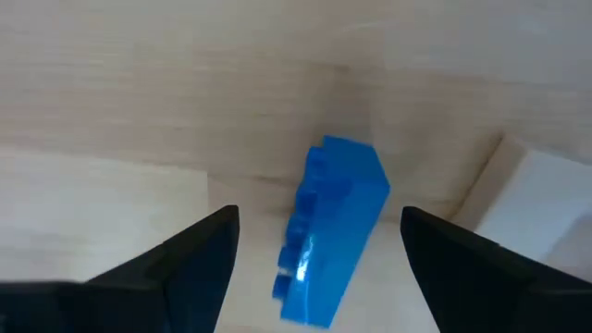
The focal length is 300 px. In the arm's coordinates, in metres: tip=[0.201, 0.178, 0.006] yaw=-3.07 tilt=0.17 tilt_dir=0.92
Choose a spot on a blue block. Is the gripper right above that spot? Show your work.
Blue block: pixel (333, 232)
Going straight down, the gripper lands at: (323, 214)
Gap right in the picture ≈ 0.004 m
Gap up in the picture ≈ 0.008 m, ignoring height (the point only appears below the landing spot because of the viewpoint)
Picture right, in the arm's axes = (cos(yaw), sin(yaw)) = (cos(-3.07), sin(-3.07)) = (-0.997, -0.072)
Picture up, in the arm's axes = (-sin(yaw), cos(yaw)) = (0.072, -0.997)
Move = gap right · picture right + gap up · picture up = 0.004 · (-0.997, -0.072) + 0.008 · (0.072, -0.997) = (-0.003, -0.008) m
New position = tip + move = (0.201, 0.178) + (-0.003, -0.008) = (0.198, 0.170) m
Distance to move = √((-0.003)² + (-0.008)²) = 0.009 m
Lined up (within 0.02 m)? 0.009 < 0.02, so yes
